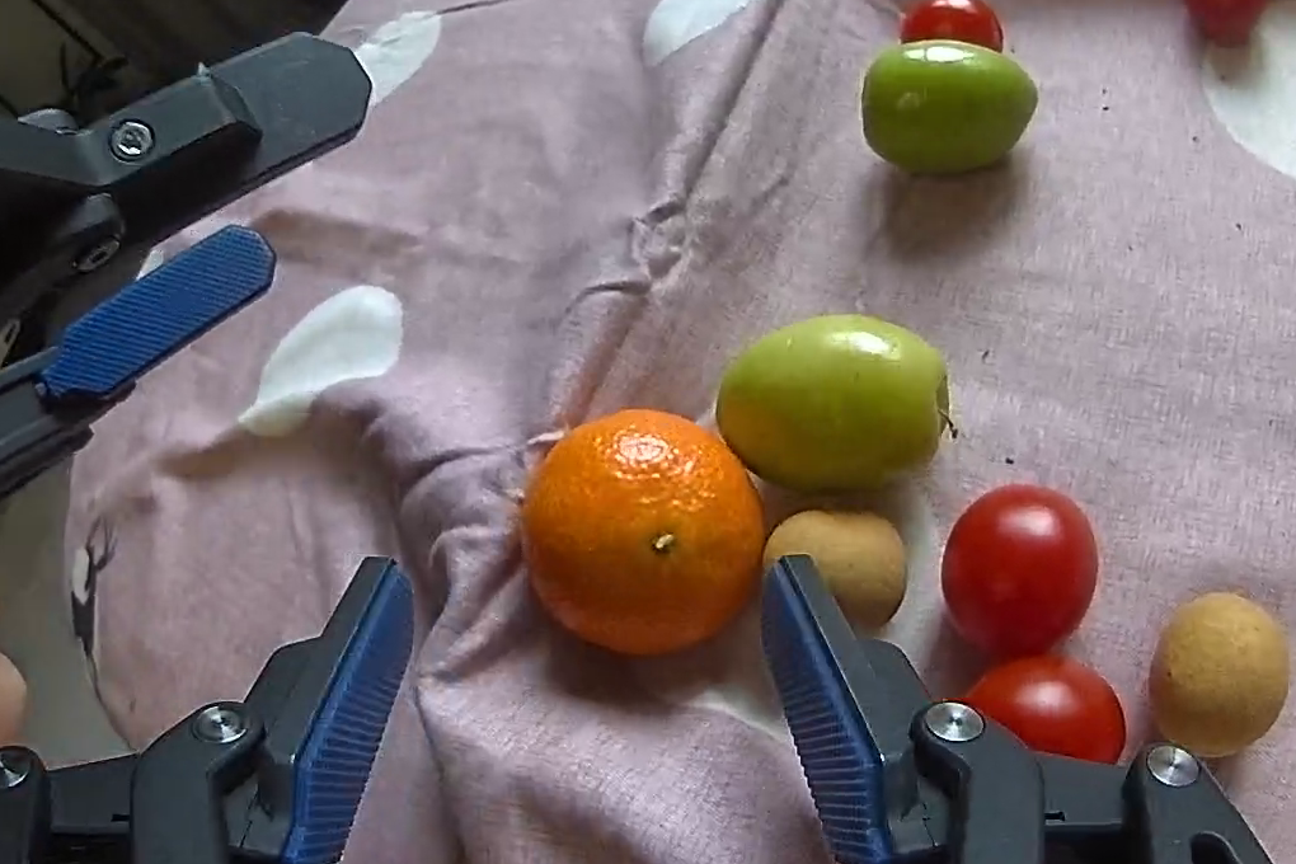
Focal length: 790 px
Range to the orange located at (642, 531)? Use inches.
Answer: It's 5.0 inches away.
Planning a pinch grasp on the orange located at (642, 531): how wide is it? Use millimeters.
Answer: That'd be about 43 millimeters.
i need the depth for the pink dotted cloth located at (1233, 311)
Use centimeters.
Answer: That's 12.5 centimeters.
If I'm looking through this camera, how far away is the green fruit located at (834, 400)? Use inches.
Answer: Looks like 5.1 inches.
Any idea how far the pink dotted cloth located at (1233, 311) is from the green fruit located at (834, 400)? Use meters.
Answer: About 0.096 meters, straight-line.
